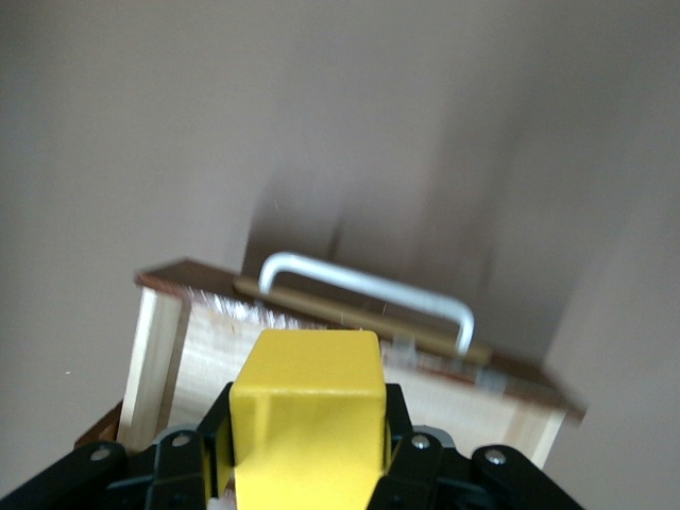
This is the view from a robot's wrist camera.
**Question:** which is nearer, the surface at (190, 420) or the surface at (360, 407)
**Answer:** surface at (360, 407)

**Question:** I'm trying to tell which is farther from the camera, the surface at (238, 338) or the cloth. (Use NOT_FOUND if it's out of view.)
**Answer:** NOT_FOUND

